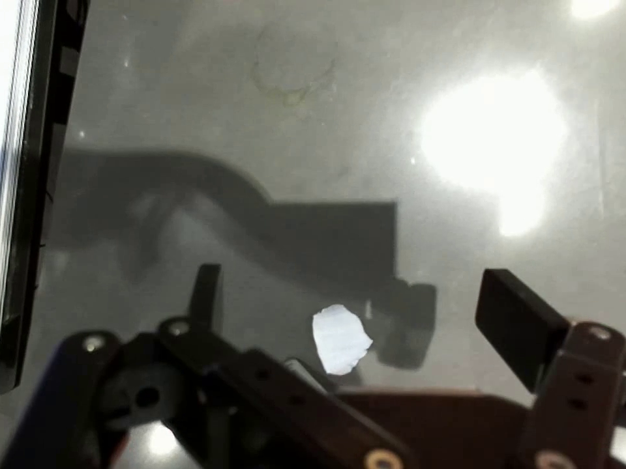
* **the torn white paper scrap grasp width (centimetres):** 3.4
